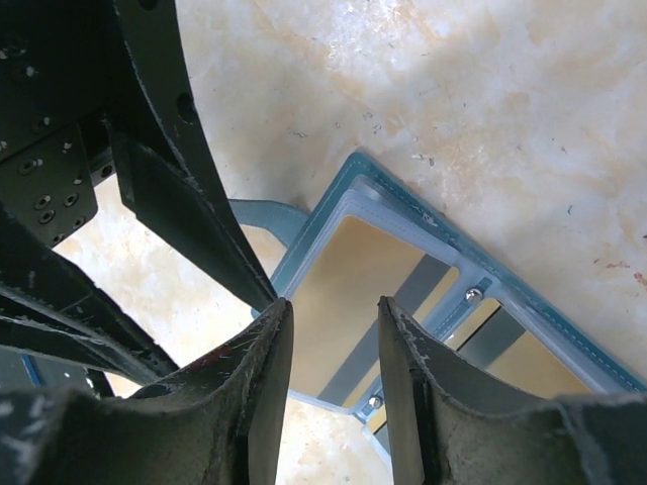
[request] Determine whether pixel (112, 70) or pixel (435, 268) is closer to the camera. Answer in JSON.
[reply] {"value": "pixel (112, 70)"}
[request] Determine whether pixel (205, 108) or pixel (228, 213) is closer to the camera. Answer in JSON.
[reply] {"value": "pixel (228, 213)"}
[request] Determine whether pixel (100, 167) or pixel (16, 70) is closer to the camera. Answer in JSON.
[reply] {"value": "pixel (16, 70)"}
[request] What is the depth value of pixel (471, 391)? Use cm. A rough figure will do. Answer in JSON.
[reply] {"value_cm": 7}
